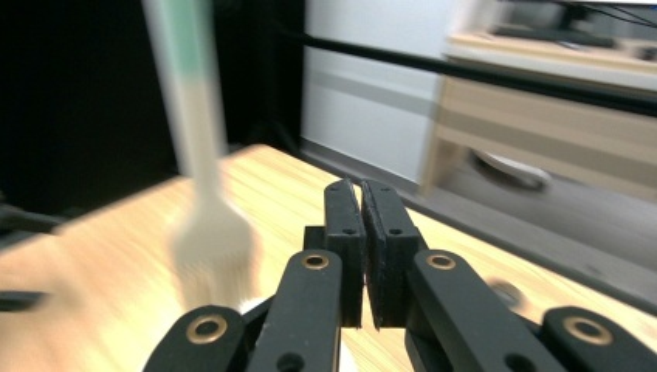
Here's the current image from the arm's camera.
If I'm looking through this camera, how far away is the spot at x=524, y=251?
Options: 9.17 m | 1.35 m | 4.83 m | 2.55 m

1.35 m

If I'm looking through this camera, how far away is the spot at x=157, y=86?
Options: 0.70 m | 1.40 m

1.40 m

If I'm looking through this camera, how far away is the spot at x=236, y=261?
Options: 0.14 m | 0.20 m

0.20 m

